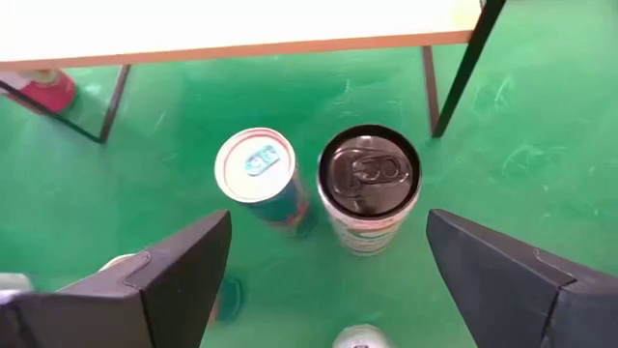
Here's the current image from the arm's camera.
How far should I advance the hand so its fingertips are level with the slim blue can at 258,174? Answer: Approximately 9.1 cm.
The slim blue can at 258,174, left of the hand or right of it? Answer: Left.
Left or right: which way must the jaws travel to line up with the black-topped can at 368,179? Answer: Right.
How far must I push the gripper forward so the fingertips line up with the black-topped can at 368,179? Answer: Approximately 5.9 cm.
